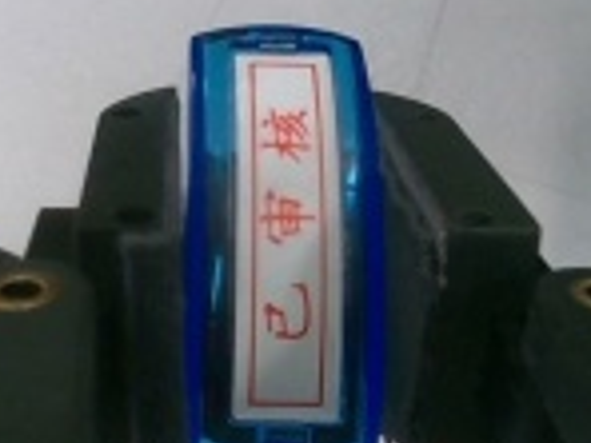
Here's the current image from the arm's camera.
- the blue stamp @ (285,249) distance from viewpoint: 10 centimetres
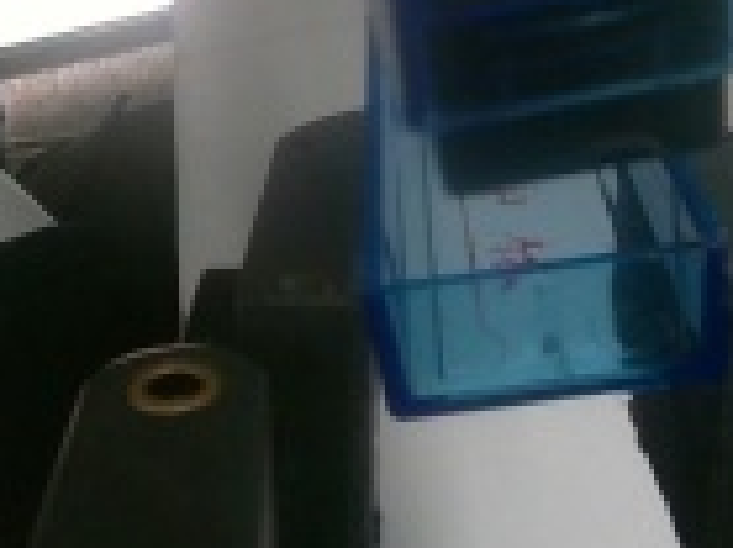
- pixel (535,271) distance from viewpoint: 8 centimetres
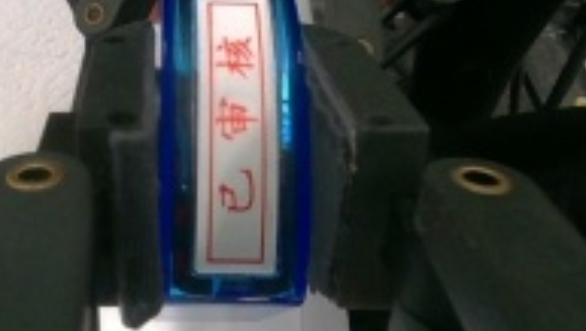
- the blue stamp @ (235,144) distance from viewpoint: 10 centimetres
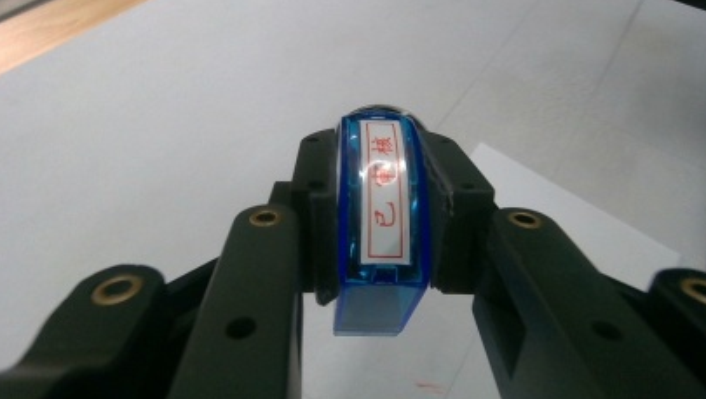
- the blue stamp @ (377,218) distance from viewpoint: 10 centimetres
